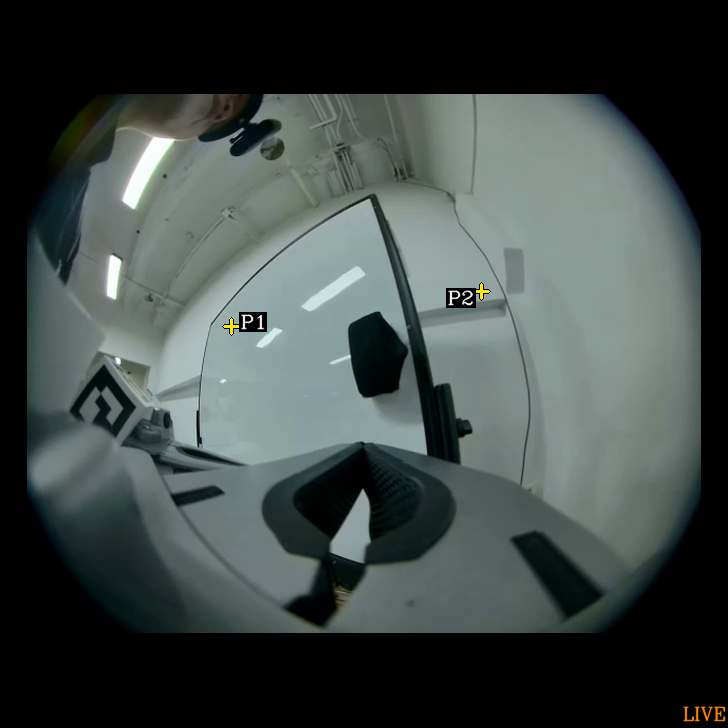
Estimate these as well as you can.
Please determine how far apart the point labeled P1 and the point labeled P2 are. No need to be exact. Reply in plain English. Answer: Estimated: 42 inches.
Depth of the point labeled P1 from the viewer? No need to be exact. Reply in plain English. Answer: Its depth is about 22 inches.
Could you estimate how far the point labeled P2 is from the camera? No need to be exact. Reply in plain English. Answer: 22 inches, roughly.
